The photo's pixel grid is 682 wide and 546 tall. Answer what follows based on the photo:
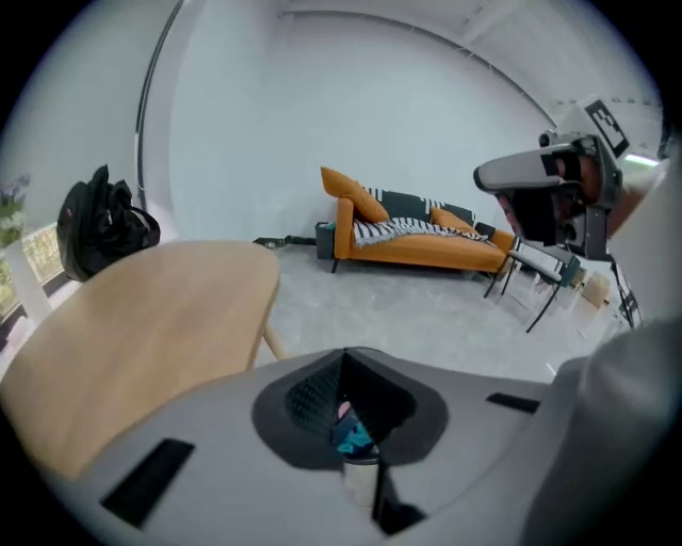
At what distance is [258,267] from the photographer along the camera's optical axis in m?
0.246

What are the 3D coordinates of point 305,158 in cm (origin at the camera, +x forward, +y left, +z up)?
(128.1, 32.9, 106.0)

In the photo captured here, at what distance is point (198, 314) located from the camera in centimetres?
14.0

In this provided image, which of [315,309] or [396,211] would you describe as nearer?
[315,309]

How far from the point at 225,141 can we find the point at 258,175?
0.559 meters

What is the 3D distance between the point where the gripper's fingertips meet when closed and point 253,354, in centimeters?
8.7

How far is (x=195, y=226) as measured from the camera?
0.692m

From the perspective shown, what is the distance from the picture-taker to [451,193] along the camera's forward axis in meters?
1.451

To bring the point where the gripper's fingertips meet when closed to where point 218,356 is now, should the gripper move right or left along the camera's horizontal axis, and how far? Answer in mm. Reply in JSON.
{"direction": "left", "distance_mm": 108}

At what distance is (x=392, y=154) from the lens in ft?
4.217

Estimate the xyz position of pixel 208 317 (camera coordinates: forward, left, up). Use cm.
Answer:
(13.9, 14.0, -4.6)

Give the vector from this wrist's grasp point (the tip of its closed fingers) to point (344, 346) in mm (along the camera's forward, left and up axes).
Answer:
(534, -7, -252)

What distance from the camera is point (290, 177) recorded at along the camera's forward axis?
53.36 inches

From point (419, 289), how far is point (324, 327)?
764mm

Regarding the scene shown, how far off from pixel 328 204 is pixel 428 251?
40.01 inches

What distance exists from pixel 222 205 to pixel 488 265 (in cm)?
213.2

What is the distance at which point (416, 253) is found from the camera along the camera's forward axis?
3.474 ft

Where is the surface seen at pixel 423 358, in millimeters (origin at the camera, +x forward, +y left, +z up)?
(600, -353, -366)

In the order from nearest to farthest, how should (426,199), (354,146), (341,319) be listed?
(341,319) < (354,146) < (426,199)

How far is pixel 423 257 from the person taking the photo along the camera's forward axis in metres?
1.083

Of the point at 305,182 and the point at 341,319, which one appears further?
the point at 305,182

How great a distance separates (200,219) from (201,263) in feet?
2.600

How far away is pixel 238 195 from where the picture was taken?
1053 mm

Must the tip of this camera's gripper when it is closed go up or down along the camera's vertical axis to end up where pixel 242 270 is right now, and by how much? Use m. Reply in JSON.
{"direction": "up", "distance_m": 0.058}

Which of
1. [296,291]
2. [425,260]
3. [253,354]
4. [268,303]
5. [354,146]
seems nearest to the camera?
[253,354]

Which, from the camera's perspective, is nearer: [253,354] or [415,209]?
[253,354]

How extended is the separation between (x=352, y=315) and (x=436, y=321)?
482mm
